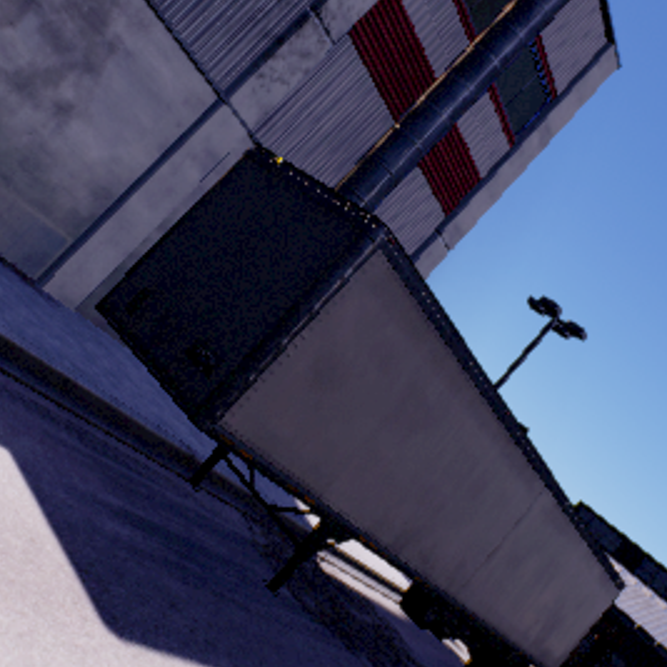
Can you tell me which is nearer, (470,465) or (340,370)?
(340,370)

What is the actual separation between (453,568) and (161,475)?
527 centimetres

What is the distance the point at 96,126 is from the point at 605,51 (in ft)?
49.5

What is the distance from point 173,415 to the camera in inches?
569

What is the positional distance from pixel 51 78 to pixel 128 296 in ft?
17.7

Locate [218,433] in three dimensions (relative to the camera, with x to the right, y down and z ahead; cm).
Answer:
(-119, 99, 836)

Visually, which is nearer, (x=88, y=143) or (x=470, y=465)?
(x=470, y=465)

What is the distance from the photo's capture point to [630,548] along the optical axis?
65030 millimetres

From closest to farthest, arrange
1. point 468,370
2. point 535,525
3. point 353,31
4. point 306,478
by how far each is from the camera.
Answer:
point 306,478
point 468,370
point 535,525
point 353,31

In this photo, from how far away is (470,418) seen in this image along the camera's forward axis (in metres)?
11.5

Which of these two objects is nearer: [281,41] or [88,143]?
[88,143]

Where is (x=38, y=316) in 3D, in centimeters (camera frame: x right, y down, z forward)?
(-449, -32, 1214)

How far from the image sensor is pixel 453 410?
36.5 feet

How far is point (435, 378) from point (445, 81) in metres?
8.66

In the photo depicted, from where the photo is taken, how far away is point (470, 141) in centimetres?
2057

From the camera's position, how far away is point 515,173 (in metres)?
22.2

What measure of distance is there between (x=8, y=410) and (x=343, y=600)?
8.02 metres

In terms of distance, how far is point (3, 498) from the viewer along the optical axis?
6.39 m

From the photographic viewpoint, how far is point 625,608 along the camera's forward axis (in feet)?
183

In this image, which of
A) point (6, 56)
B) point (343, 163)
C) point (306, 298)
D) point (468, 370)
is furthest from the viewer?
point (343, 163)

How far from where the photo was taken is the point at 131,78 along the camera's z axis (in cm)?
1368

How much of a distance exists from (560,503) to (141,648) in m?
10.5

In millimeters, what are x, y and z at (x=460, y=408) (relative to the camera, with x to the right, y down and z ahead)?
(1752, 974, 11207)
